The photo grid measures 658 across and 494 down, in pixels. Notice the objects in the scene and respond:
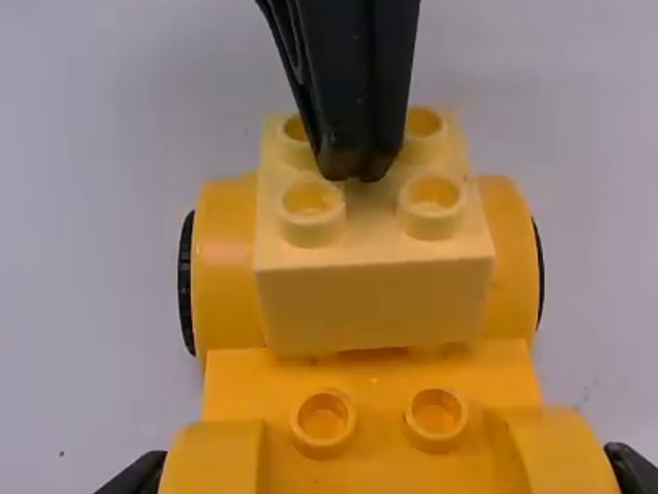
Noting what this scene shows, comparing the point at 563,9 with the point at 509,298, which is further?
the point at 563,9

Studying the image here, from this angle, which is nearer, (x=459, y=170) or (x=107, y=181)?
(x=459, y=170)

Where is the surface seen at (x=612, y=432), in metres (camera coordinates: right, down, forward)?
(0.052, 0.034, 0.114)

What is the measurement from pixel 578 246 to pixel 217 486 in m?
0.099

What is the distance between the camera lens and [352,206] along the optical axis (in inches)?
3.52

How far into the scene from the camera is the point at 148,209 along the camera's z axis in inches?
5.97

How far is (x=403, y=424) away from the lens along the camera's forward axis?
92mm

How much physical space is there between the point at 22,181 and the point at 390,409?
11.0 cm

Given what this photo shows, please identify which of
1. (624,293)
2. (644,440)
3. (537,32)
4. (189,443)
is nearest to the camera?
(189,443)

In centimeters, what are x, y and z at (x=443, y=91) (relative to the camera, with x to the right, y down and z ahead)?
(3.3, -4.4, 18.2)

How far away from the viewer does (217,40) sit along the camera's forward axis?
0.198m

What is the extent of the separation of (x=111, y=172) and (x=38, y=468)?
7.3 cm

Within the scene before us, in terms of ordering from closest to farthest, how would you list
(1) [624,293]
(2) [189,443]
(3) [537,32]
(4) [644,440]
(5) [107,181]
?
(2) [189,443] → (4) [644,440] → (1) [624,293] → (5) [107,181] → (3) [537,32]

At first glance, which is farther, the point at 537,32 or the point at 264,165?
the point at 537,32

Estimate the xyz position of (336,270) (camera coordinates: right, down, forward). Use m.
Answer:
(0.001, 0.003, 0.085)

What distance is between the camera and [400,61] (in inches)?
3.09

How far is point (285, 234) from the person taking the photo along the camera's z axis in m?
0.086

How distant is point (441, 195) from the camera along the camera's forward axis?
3.51 inches

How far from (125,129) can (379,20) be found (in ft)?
0.362

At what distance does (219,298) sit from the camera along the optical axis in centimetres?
10.1

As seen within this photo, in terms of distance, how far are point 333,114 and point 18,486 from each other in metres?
0.082

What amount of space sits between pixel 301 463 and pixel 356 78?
0.052m

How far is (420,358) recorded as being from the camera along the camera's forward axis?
10.0 centimetres
